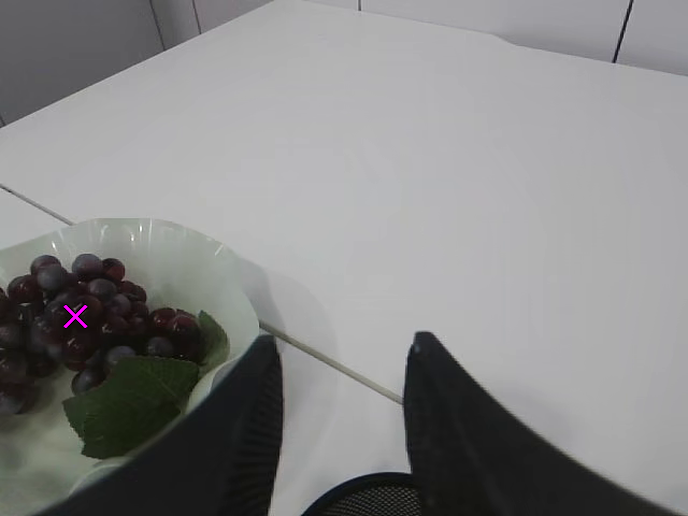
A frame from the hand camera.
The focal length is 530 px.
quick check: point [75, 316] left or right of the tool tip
Left
